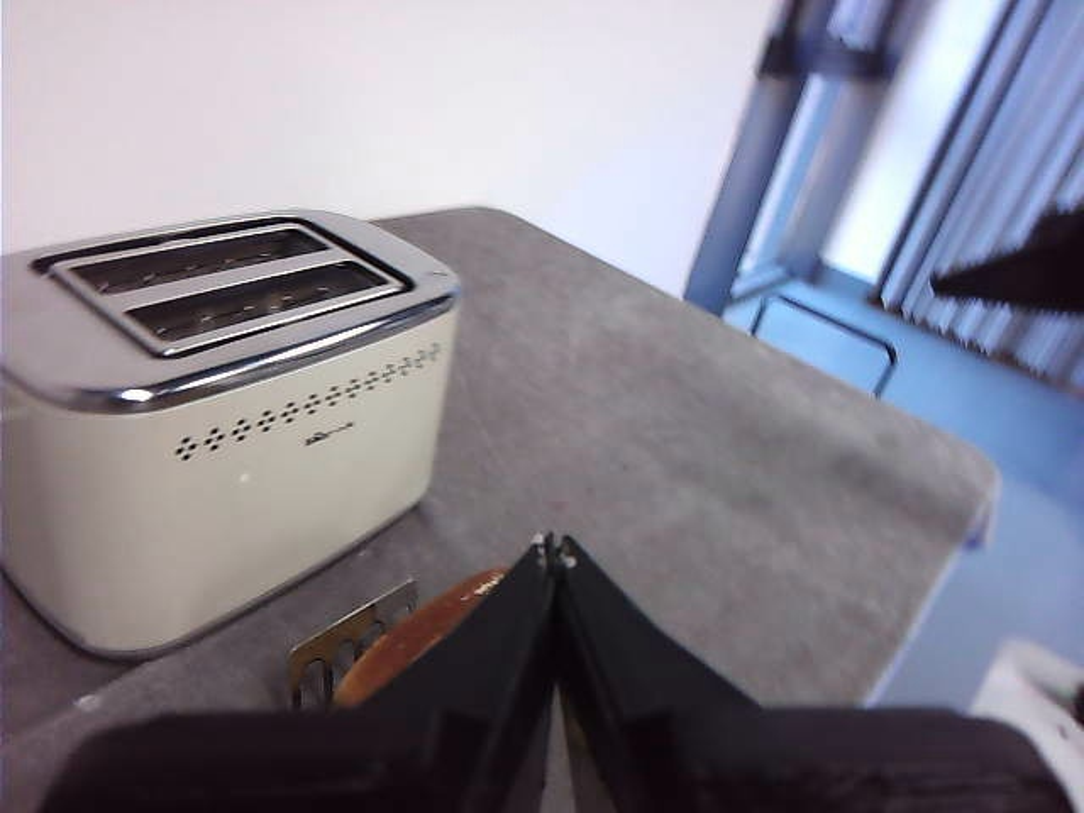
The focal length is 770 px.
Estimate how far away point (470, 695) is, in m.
0.08
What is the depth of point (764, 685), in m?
0.50
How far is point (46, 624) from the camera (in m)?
0.42
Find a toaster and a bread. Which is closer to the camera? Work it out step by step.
Toaster: pixel (224, 385), depth ≈ 34.8 cm
Bread: pixel (427, 625), depth ≈ 29.1 cm
Compare the depths: 29.1 < 34.8
Closer to the camera: bread
